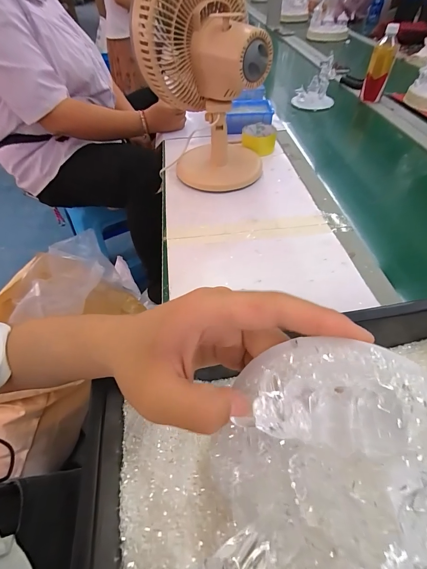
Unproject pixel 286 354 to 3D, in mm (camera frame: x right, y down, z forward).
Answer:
(38, 36, 151)

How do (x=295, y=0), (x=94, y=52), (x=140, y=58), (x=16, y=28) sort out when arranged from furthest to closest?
(x=295, y=0)
(x=94, y=52)
(x=16, y=28)
(x=140, y=58)

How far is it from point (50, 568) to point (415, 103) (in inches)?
51.77

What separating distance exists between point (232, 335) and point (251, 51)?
47.9cm

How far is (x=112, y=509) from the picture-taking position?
0.237 m

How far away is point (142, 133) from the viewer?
0.816 meters

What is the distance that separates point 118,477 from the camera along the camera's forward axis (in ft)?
0.818

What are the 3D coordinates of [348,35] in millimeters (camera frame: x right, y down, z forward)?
(708, -1302, 1538)

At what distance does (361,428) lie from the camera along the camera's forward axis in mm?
123

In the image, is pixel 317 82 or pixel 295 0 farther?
pixel 295 0

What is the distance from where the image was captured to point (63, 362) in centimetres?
25.3

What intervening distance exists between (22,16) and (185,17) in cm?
44.0

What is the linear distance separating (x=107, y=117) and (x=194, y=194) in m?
0.377

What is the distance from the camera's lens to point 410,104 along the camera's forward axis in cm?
90.6

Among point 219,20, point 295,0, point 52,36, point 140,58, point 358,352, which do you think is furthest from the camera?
point 295,0

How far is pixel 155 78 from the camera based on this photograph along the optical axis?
20.32 inches

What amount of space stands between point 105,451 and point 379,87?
115.5cm

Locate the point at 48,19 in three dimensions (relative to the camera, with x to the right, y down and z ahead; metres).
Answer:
(-0.410, -0.660, 0.733)

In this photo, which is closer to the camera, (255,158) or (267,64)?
(267,64)

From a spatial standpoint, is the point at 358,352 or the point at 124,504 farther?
the point at 124,504

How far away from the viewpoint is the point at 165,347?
15.8cm

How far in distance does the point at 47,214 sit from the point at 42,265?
55.34 inches

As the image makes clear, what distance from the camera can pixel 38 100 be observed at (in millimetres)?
683
